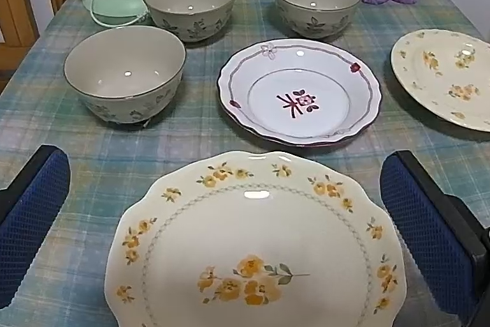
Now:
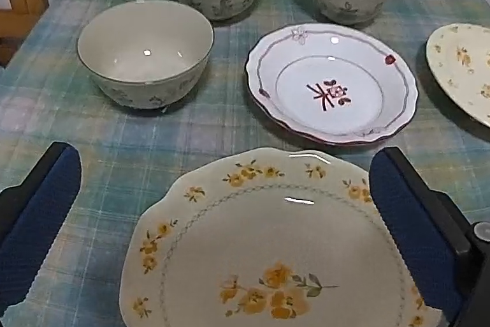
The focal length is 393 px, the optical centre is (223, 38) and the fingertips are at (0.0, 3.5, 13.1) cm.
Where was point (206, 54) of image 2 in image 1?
[179, 70]
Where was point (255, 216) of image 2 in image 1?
[228, 213]
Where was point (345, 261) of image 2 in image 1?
[314, 251]
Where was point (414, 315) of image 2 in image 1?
[380, 298]
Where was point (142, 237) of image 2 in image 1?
[124, 233]
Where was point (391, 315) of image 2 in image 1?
[359, 299]
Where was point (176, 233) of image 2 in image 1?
[156, 230]
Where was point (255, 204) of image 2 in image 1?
[228, 202]
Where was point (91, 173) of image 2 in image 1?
[81, 183]
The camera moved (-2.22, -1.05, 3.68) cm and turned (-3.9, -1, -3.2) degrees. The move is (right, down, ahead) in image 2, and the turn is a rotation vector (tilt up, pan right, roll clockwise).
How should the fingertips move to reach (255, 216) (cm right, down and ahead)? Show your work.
In image 1: (228, 213)
Lens distortion: large, but it has little effect on this depth
Corrected for the turn = (228, 213) rotated by (3.9, 1, 3.2) degrees = (226, 182)
Parallax in y = 182 - 216 = -34 px
Pixels from centre = 182 - 38 = 144 px
Depth = (focal length × move down - pixels from centre × move ahead) / parallax = (393 × (-1.05) - 144 × 3.68) / (-34) = (-412.65 - 529.92) / (-34) = -942.57 / (-34) = 27.7 cm
Right of the camera ≈ 2.4 cm
Down from the camera ≈ 13.6 cm
From the fingertips = (right, down, depth) - fingertips = (2.4, 13.6, 27.7) - (0.0, 3.5, 13.1) = (2.4, 10.1, 14.6) cm
Between the fingers? no
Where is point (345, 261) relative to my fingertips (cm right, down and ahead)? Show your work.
In image 1: (314, 251)
Lens distortion: too large to triangulate
Depth ≈ 24.4 cm
Right of the camera ≈ 8.9 cm
Down from the camera ≈ 16.3 cm
From the fingertips = (right, down, depth) - fingertips = (8.9, 16.3, 24.4) - (0.0, 3.5, 13.1) = (8.9, 12.8, 11.3) cm
Between the fingers? no
